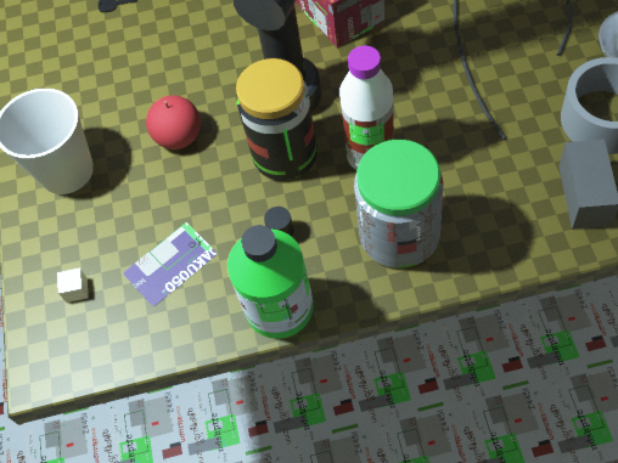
Operator: Now find how far the surface at 361,357 is from the card at pixel 169,264. I need it in millimetres. Answer in a sentence.
Robot: The distance of the card at pixel 169,264 from the surface at 361,357 is about 947 millimetres.
Operator: the depth at the card at pixel 169,264? I need it in millimetres. Answer in a sentence.
Robot: From where the picture was taken, the card at pixel 169,264 is about 930 millimetres away.
Operator: Would you say the surface at 361,357 or the surface at 486,261 is farther from the camera? Answer in a sentence.
Robot: Comparing the surface at 486,261 and the surface at 361,357, the more distant object is the surface at 361,357.
Operator: Looking at this photo, what's the depth of the surface at 286,284? I need it in millimetres. Answer in a sentence.
Robot: From the lens, the surface at 286,284 is about 792 millimetres away.
Operator: If I'm looking through this camera, how far away is the surface at 172,103? I need it in millimetres. Answer in a sentence.
Robot: The surface at 172,103 sits 963 millimetres from the camera.
